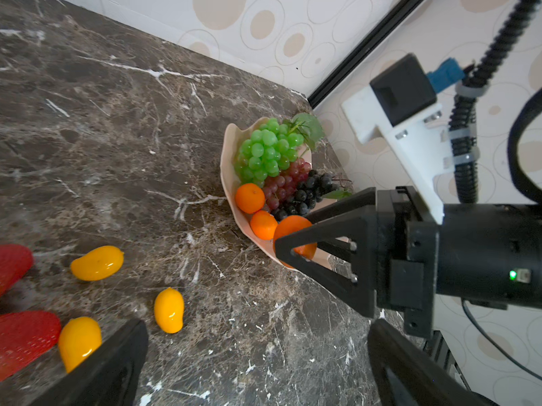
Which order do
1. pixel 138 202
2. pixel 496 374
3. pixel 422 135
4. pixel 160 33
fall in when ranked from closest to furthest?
pixel 422 135 < pixel 138 202 < pixel 160 33 < pixel 496 374

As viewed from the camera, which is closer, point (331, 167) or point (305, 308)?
point (305, 308)

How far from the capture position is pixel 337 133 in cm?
76.3

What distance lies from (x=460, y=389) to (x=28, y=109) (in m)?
0.371

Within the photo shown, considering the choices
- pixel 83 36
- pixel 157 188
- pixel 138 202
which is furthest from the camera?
pixel 83 36

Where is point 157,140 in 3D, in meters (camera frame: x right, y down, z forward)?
(-0.161, -0.082, 0.310)

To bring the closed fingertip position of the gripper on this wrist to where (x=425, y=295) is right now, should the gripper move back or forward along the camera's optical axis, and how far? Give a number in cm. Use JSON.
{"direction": "forward", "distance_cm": 3.2}

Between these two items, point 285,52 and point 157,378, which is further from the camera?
point 285,52

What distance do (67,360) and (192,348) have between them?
4.13 inches

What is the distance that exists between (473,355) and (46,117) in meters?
0.925

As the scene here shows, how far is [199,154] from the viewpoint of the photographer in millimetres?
349

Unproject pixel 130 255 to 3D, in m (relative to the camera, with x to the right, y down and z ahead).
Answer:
(-0.148, 0.051, 0.229)

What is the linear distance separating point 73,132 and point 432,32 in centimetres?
77.2

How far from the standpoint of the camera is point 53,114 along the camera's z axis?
0.774 feet

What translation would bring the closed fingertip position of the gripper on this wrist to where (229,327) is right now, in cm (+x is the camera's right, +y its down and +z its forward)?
(-4.3, 8.7, 17.2)

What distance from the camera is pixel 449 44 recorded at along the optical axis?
0.564 meters

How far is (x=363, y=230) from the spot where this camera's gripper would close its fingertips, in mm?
84

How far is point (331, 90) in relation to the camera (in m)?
0.751

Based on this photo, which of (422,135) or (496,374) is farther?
(496,374)

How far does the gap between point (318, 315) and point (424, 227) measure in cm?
29.3

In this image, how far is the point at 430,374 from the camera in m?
0.067

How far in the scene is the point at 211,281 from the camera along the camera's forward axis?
275 millimetres

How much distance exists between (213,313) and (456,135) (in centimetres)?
26.5

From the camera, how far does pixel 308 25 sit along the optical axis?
54.9 cm

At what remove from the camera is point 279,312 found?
0.322 m

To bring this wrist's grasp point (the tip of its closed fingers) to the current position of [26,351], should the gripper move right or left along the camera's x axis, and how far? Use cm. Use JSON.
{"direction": "left", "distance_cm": 16.1}

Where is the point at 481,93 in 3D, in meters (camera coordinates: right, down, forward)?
(0.117, -0.058, 0.135)
